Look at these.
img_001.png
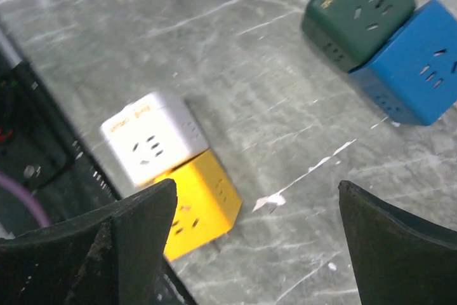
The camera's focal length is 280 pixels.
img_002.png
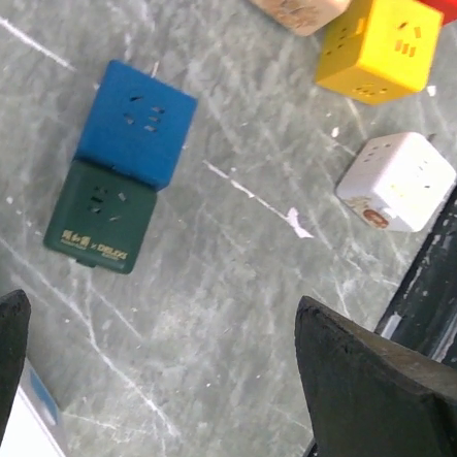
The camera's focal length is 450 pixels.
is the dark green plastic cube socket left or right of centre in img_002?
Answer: left
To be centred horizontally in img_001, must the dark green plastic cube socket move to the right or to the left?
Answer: left
